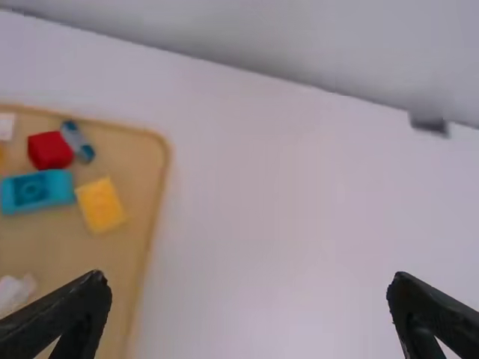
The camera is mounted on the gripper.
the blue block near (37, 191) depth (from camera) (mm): 272
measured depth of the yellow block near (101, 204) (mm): 278
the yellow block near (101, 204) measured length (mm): 52
